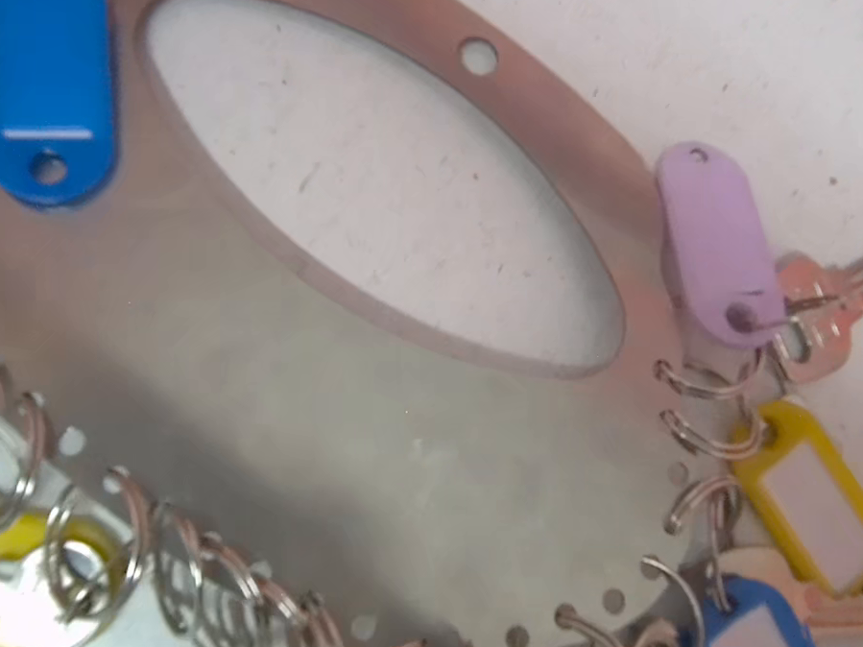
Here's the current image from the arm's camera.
From the camera's view, to catch the blue tag @ (44, 15) before it topples sideways into the purple tag @ (730, 292), put the support on its left or right side?
Answer: right
In the camera's image, would moving the blue tag @ (44, 15) straight to the right head it toward the yellow tag @ (838, 543)?
Answer: yes
